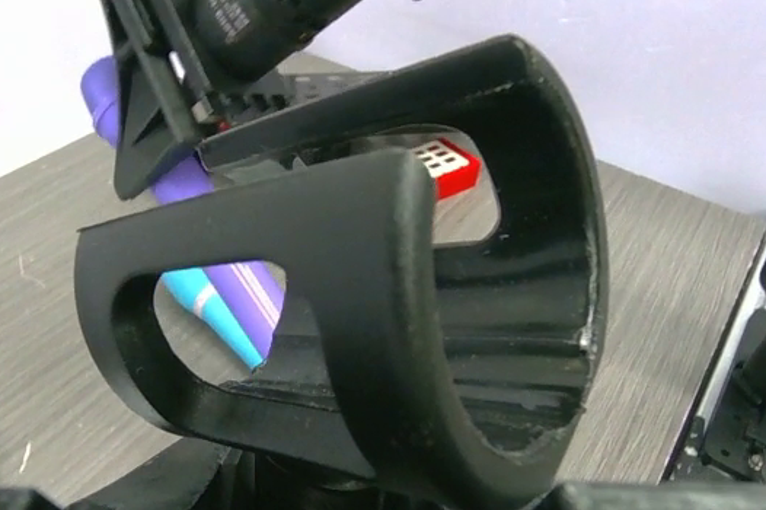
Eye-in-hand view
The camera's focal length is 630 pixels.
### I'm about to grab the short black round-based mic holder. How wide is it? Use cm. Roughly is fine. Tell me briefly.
Around 7 centimetres across.

